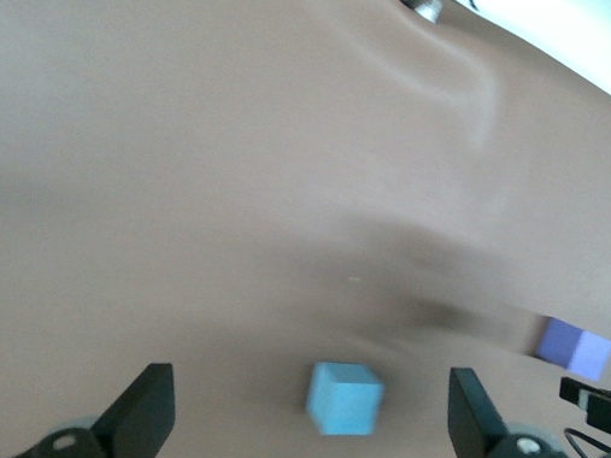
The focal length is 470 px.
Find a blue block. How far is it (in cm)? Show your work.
Pixel: (346, 392)
Opposite edges: (308, 397), (380, 402)
Apparent span = sqrt((380 - 308)^2 + (402 - 397)^2) = 72 px
Real span: about 8.6 cm
Distance = focal length * real span / apparent span = 470 * 8.6 / 72 = 56.1 cm
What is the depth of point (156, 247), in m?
0.489
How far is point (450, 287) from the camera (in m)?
0.608
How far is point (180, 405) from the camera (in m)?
0.514
